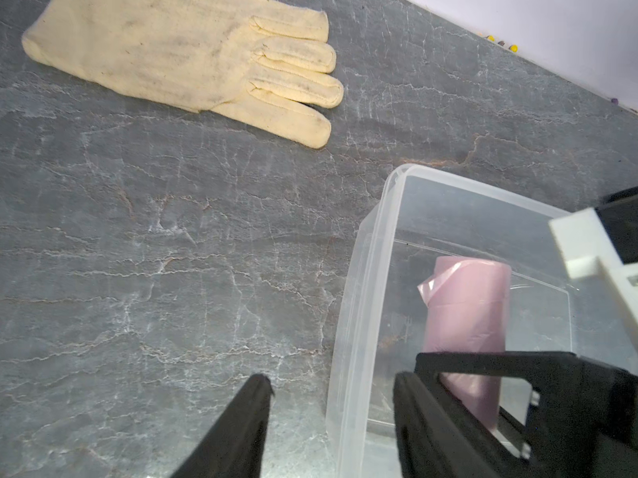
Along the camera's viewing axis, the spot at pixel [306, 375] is 220mm out.
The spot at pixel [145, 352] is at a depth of 201mm.
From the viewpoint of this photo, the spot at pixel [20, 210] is 200mm away.
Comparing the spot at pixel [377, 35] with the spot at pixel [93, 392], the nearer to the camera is the spot at pixel [93, 392].
